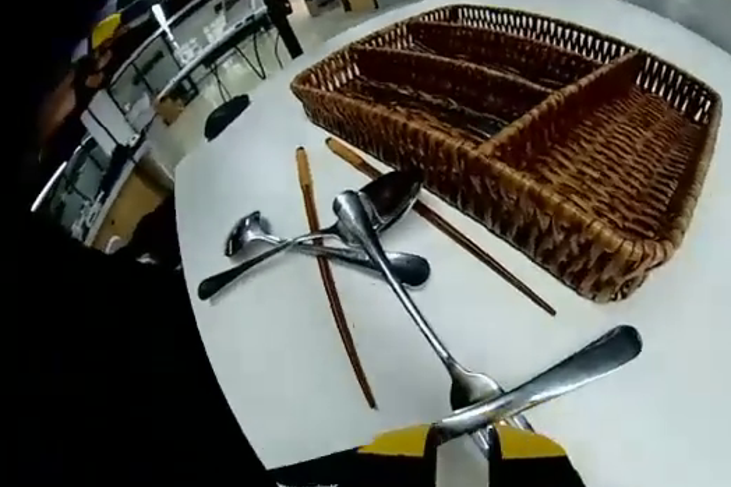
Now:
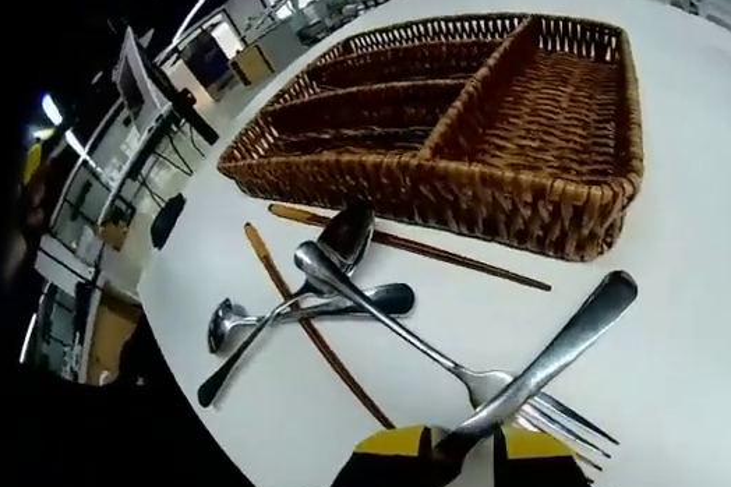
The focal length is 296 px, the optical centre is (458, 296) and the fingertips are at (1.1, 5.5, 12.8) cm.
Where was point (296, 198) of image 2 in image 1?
[354, 140]
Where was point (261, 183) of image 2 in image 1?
[327, 116]
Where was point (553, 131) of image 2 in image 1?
[616, 169]
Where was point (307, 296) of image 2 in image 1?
[332, 237]
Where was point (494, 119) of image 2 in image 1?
[566, 136]
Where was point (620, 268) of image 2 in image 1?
[630, 323]
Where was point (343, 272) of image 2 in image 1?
[374, 229]
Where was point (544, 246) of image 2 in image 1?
[564, 273]
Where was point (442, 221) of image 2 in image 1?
[481, 214]
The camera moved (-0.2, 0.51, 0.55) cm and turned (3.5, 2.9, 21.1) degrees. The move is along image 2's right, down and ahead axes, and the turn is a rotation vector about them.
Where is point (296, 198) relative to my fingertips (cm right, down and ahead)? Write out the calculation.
Match in image 1: (354, 140)
Lens distortion: too large to triangulate
Depth by eye: about 20.2 cm
Right of the camera: about -13.0 cm
Down from the camera: about -7.8 cm
From the fingertips = (right, down, depth) - fingertips = (-13.0, -7.8, 20.2) - (1.1, 5.5, 12.8) = (-14.1, -13.3, 7.4) cm
Between the fingers? no
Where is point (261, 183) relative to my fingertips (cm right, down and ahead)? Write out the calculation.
Match in image 1: (327, 116)
Lens distortion: too large to triangulate
Depth by eye: about 19.8 cm
Right of the camera: about -16.9 cm
Down from the camera: about -9.7 cm
From the fingertips = (right, down, depth) - fingertips = (-16.9, -9.7, 19.8) - (1.1, 5.5, 12.8) = (-18.0, -15.2, 7.0) cm
Between the fingers? no
